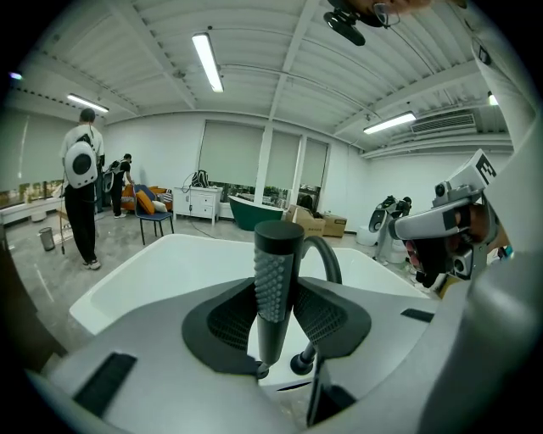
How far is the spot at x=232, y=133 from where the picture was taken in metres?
roughly 2.81 m
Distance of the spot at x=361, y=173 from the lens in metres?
roughly 3.43 m
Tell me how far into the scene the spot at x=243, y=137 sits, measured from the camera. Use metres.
roughly 2.89 m
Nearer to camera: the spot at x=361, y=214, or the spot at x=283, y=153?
the spot at x=283, y=153
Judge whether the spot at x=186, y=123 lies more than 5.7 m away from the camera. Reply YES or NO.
NO
